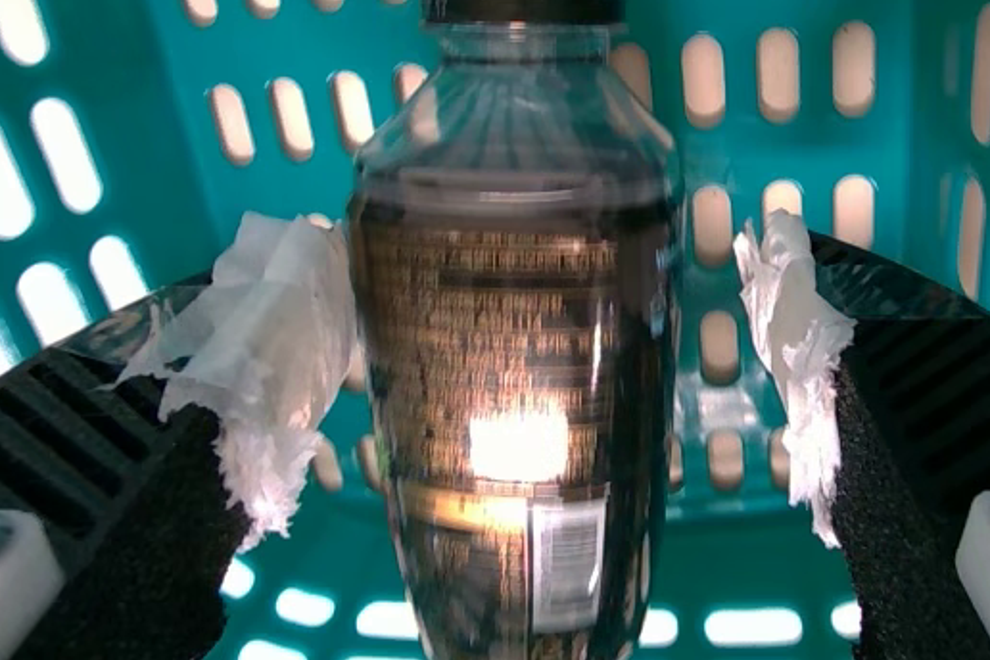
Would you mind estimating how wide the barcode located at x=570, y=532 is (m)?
0.014 m
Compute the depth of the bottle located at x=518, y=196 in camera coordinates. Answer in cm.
13.1 cm
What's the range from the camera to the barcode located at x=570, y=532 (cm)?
15.1 cm
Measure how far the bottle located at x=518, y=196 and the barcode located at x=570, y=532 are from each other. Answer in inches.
2.7 in
